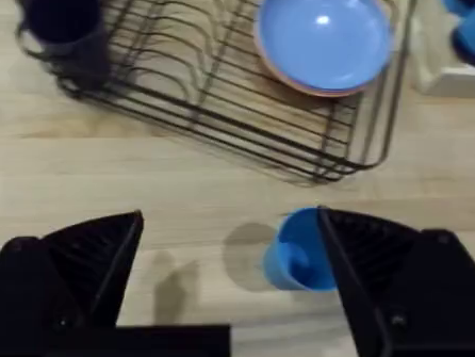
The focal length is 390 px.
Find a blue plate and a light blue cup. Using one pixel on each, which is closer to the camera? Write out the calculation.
Blue plate: pixel (324, 36), depth ≈ 51.9 cm
Light blue cup: pixel (298, 255), depth ≈ 43.3 cm
Depths: 43.3 < 51.9
Closer: light blue cup
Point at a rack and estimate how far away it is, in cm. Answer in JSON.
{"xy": [190, 80], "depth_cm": 50.7}
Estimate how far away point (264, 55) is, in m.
0.47
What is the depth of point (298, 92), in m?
0.52
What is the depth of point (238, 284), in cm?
42.6
